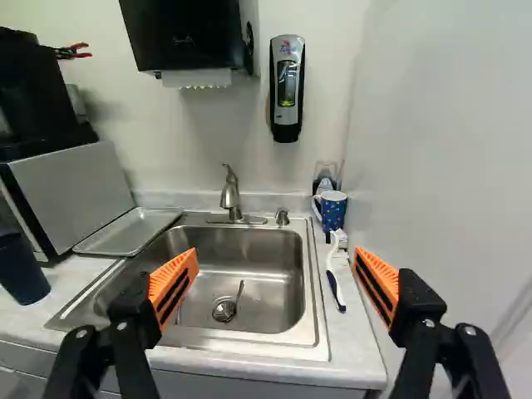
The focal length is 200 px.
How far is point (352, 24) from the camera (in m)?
0.583
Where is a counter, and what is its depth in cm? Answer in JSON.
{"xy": [358, 350], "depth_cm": 38.0}
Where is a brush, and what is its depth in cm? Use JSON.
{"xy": [331, 259], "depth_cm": 57.8}
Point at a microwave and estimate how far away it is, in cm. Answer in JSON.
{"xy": [74, 190], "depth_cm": 63.8}
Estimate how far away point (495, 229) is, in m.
0.166
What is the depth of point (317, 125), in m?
0.736
